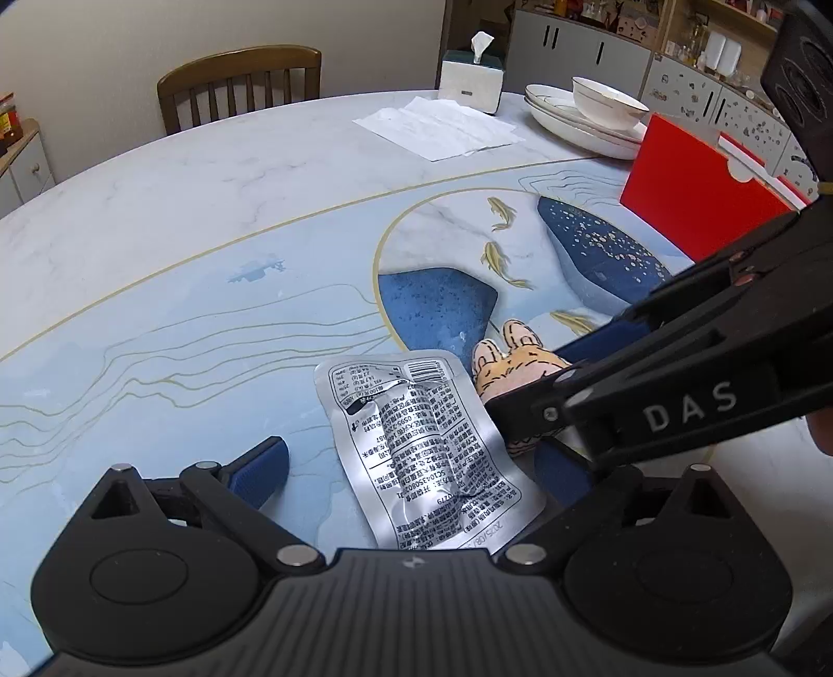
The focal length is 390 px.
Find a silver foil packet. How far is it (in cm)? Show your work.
Pixel: (422, 448)
Endpoints: (350, 483), (490, 420)
Span in pixels = √((490 - 350)² + (483 - 420)²) = 154 px
Actual span ≈ 5.9 cm
Depth = focal length × actual span / span in pixels = 390 × 5.9 / 154 = 14.9 cm
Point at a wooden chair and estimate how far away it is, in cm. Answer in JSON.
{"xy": [240, 64], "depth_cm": 76.9}
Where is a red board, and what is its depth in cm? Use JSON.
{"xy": [693, 209], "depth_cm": 28.1}
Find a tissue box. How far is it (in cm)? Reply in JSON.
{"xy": [469, 78], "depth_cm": 44.3}
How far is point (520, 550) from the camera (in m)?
0.060
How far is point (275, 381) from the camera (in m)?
0.181
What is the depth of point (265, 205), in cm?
27.7
